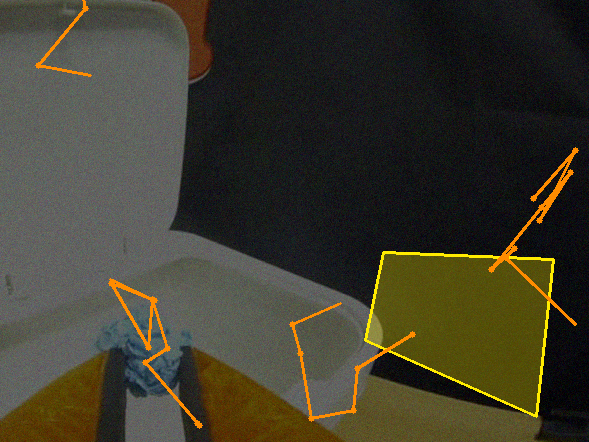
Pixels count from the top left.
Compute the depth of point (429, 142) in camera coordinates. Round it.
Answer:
The depth is 83 cm.
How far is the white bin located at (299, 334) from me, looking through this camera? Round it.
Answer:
28 cm or so.
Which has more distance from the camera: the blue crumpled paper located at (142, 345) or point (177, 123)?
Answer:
Point (177, 123) is farther.
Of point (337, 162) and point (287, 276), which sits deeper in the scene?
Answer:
Farther: point (337, 162)
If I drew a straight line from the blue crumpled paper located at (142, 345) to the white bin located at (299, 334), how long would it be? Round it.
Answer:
~15 cm
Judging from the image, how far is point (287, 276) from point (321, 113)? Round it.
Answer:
Best guess: 55 cm.
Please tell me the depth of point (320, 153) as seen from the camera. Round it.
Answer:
81 cm.
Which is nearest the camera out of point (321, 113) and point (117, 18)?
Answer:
Point (117, 18), by the look of it.
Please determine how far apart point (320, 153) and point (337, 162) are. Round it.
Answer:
approx 4 cm
